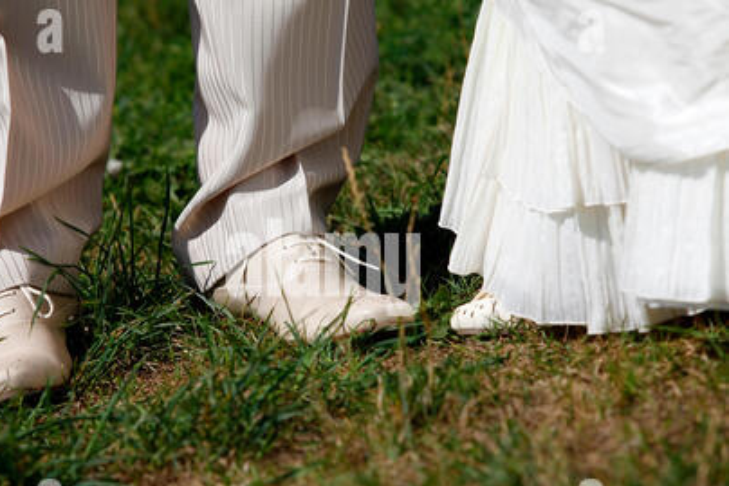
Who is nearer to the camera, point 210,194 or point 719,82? point 719,82
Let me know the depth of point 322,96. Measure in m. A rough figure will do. 2.2 metres
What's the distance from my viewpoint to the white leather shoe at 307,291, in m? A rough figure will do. 2.2 metres
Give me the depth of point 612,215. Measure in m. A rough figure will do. 2.0 metres
